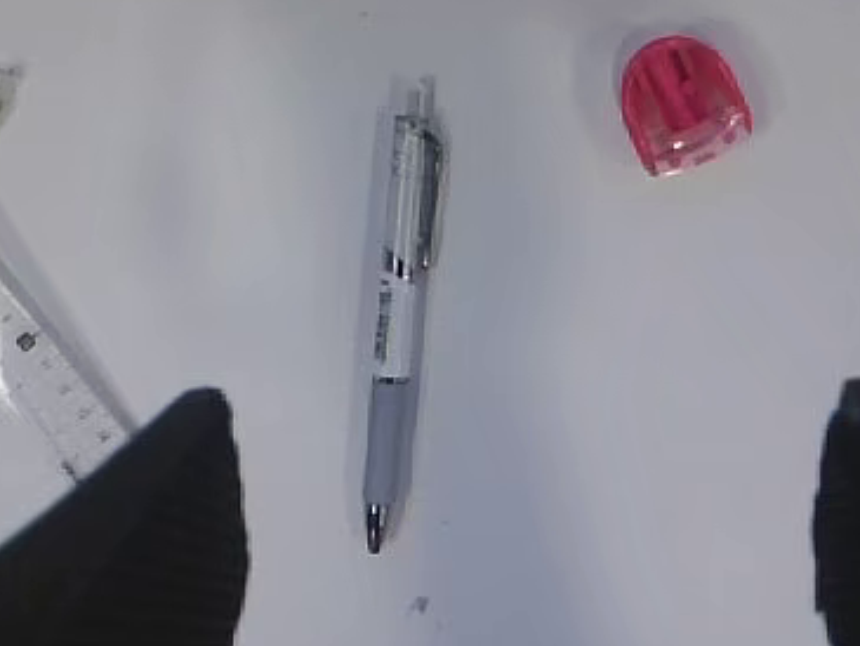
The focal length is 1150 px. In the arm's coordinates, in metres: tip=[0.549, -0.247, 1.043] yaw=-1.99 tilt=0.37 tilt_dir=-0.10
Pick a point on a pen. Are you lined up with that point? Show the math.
Pen: pixel (415, 173)
Spot straight below the gripper: (603, 195)
Error right in the image ≈ -0.060 m
Error up in the image ≈ 0.008 m
Image right, in the arm's axes = (cos(yaw), sin(yaw)) = (cos(-1.99), sin(-1.99)) = (-0.407, -0.913)
Image up, in the arm's axes = (-sin(yaw), cos(yaw)) = (0.913, -0.407)
Move = error right × image right + error up × image up = -0.060 × (-0.407, -0.913) + 0.008 × (0.913, -0.407) = (0.032, 0.052) m
Target = tip + move = (0.549, -0.247) + (0.032, 0.052) = (0.581, -0.195) m
Length of the move = √(0.032² + 0.052²) = 0.061 m
Lined up (within 0.02 m)? 0.061 ≥ 0.02, so no
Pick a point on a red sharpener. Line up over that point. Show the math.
Red sharpener: pixel (686, 114)
Spot straight below the gripper: (603, 195)
Error right in the image ≈ 0.026 m
Error up in the image ≈ 0.027 m
Image right, in the arm's axes = (cos(yaw), sin(yaw)) = (cos(-1.99), sin(-1.99)) = (-0.407, -0.913)
Image up, in the arm's axes = (-sin(yaw), cos(yaw)) = (0.913, -0.407)
Move = error right × image right + error up × image up = 0.026 × (-0.407, -0.913) + 0.027 × (0.913, -0.407) = (0.014, -0.035) m
Target = tip + move = (0.549, -0.247) + (0.014, -0.035) = (0.563, -0.282) m
Length of the move = √(0.014² + (-0.035)²) = 0.038 m
Lined up already (within 0.02 m)? 0.038 ≥ 0.02, so no
